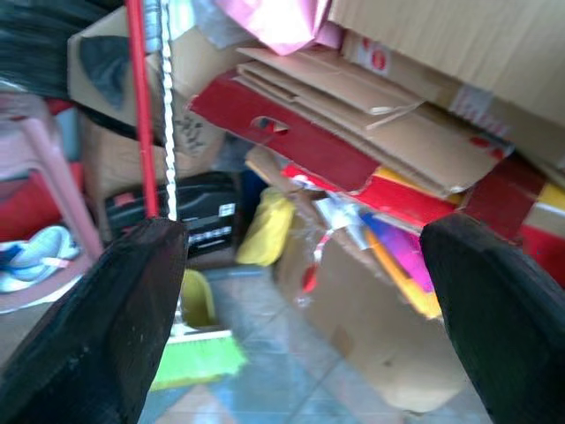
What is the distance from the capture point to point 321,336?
0.897m

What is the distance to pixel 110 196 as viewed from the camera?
82.7cm

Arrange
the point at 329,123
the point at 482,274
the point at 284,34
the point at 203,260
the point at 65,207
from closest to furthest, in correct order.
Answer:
the point at 482,274 → the point at 329,123 → the point at 284,34 → the point at 65,207 → the point at 203,260

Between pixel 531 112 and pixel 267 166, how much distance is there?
32.1 centimetres

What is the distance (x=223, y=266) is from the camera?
96.8 centimetres

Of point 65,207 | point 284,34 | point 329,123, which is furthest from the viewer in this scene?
point 65,207

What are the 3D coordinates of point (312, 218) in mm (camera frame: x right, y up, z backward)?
(41, -15, -498)

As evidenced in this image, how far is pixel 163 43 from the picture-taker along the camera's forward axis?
1.997ft

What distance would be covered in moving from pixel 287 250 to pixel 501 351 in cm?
80.6

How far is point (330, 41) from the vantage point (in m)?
0.570

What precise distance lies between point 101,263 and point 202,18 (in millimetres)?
669

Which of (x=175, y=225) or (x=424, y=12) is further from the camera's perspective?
(x=424, y=12)

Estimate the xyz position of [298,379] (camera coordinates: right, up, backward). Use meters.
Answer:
(0.035, -0.398, -0.825)

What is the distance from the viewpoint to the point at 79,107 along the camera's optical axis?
2.709ft

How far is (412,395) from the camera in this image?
0.803 meters

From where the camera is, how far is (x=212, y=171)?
0.908 meters

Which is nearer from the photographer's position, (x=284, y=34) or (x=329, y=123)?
(x=329, y=123)

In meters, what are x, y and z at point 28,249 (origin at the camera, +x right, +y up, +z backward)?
(-0.576, -0.094, -0.799)

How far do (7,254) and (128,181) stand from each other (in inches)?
11.66

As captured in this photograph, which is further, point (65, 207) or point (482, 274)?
point (65, 207)

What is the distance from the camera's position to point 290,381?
81.9 centimetres

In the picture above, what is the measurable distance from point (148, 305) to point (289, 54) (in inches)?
21.45

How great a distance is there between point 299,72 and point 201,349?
603 millimetres
